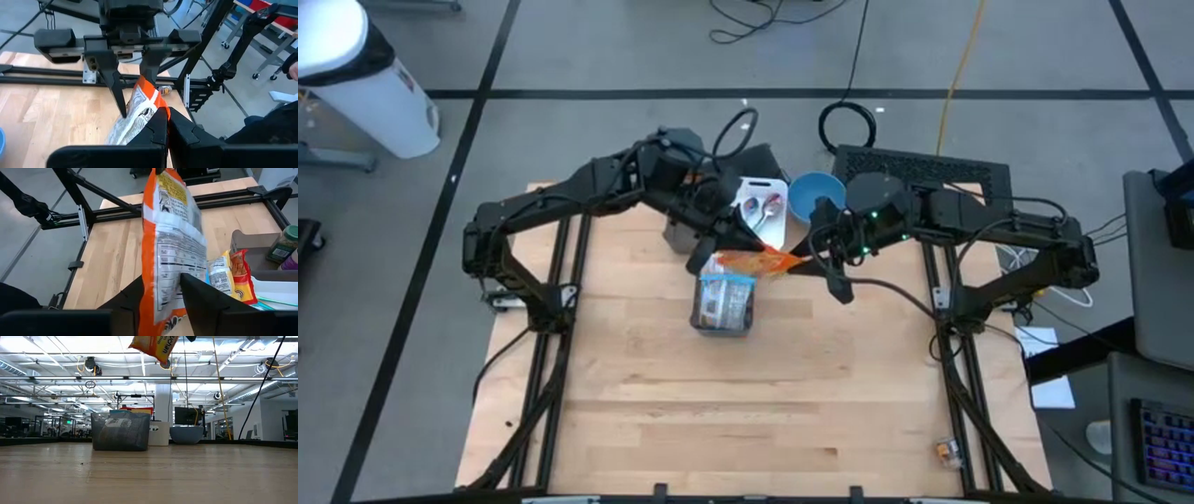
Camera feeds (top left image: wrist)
What depth would a depth sensor at the camera report for the spot at pixel column 151, row 112? (Unit: cm) A rough figure will do. The camera is 13 cm from the spot at pixel column 151, row 112.
Distance of the snack bag at column 139, row 112 from the lens? (Unit: cm) A rough figure will do. That's 14 cm.
How far do you reckon the spot at pixel column 38, row 122 is from the spot at pixel column 227, row 31? (Unit: cm) A rough figure will do. Somewhere around 537 cm.
how far behind the spot at pixel column 47, row 64, depth-wise, is the spot at pixel column 227, row 31? (Unit: cm) A rough figure will do. Something like 407 cm.
how far apart the spot at pixel column 238, row 109 and the snack bag at column 139, row 112
(Unit: cm) A rough figure will do. Just about 251 cm.
How far would I have to move to get from the spot at pixel column 47, row 64 to the spot at pixel column 80, row 82 in a straight line? (Unit: cm) A rough figure will do. ~17 cm
